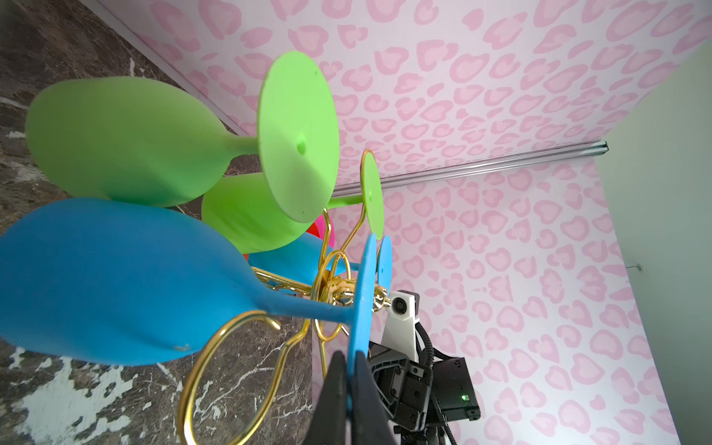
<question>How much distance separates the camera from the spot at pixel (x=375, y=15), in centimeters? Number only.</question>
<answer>39.0</answer>
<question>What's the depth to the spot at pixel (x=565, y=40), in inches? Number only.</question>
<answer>17.9</answer>
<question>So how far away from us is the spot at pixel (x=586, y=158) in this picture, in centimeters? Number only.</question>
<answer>77.7</answer>
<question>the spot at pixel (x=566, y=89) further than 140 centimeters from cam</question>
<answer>no</answer>
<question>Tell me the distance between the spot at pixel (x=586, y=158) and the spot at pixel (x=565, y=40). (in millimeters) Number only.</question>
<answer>491</answer>
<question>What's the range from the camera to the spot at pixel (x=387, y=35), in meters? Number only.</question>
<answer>0.421</answer>
